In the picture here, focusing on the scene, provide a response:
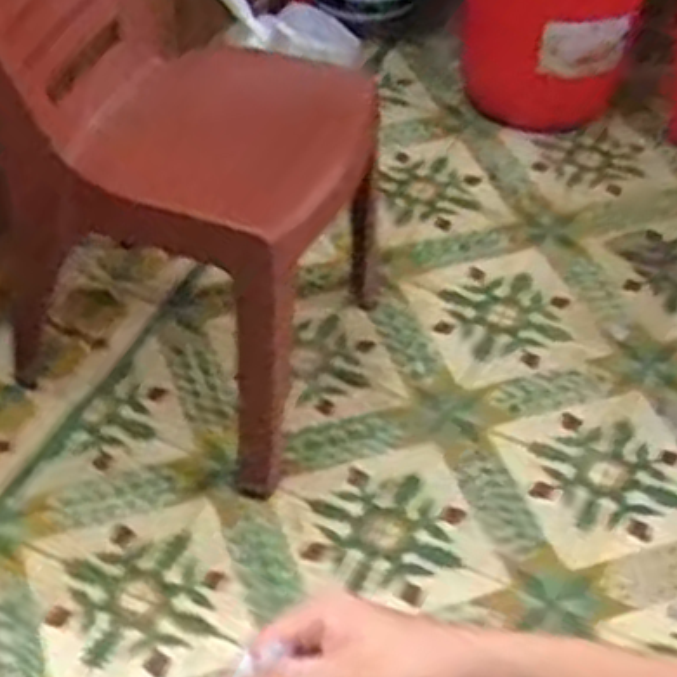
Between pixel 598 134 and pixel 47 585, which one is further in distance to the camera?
pixel 598 134

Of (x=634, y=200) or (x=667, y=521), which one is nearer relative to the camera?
(x=667, y=521)

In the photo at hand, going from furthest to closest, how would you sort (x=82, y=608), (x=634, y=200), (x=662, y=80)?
(x=662, y=80) > (x=634, y=200) > (x=82, y=608)

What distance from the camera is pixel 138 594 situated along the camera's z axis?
1283 millimetres

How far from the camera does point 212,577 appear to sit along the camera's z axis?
130.1cm

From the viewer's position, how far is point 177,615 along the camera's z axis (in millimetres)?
1266

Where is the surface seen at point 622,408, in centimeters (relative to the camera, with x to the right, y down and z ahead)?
(34.3, 8.5, 146.3)

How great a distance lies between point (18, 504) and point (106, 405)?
17.0 cm

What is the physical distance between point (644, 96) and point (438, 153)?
34.2 centimetres

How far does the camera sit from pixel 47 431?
4.662ft

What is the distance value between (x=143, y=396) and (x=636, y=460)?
1.965 feet

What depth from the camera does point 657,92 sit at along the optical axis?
188.8cm

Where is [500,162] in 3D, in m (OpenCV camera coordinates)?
(0.247, -0.269, 1.816)

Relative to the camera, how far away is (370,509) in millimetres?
1367

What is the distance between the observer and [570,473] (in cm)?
140.4

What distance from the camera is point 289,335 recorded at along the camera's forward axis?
151.0cm

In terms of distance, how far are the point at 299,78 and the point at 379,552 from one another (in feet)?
1.792

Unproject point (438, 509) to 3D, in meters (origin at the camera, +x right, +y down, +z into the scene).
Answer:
(0.113, 0.194, 1.371)

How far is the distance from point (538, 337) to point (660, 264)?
231mm

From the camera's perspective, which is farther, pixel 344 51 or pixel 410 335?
pixel 344 51

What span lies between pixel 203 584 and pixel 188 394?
0.279 m

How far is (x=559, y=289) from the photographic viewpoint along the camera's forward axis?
1607 millimetres

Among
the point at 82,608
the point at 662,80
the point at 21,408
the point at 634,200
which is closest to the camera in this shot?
the point at 82,608
